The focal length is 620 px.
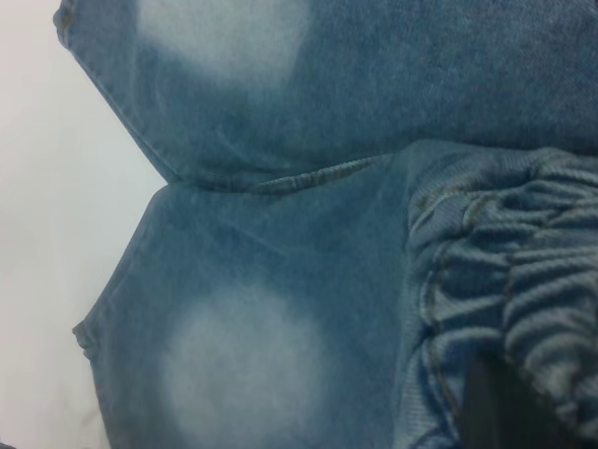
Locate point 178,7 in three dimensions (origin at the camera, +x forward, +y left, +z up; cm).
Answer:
(40.3, 7.9, 14.1)

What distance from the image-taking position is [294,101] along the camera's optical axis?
1.161 ft

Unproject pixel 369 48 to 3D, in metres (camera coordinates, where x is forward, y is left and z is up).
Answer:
(0.322, -0.036, 0.091)

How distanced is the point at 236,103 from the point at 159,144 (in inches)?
3.30

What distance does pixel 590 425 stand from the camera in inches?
4.23

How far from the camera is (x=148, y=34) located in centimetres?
42.3

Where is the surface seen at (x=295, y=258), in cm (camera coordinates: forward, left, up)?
(37.2, 0.2, -2.1)

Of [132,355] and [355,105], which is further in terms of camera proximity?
[132,355]

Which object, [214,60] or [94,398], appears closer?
[214,60]

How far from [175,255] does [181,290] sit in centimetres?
2.6

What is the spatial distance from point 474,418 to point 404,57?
241 mm

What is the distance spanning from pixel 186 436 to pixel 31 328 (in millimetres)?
238

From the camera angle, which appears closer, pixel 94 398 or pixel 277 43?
pixel 277 43

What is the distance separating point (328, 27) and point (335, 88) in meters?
0.03

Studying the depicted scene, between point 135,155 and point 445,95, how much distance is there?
0.26 metres

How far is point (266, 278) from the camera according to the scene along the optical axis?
38.9 centimetres

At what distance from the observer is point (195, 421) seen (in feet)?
1.50

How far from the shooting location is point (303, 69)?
34.9 cm

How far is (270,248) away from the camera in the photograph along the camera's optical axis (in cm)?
38.5

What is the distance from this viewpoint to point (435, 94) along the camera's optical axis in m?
0.30

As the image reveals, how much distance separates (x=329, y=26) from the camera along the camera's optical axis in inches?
13.23
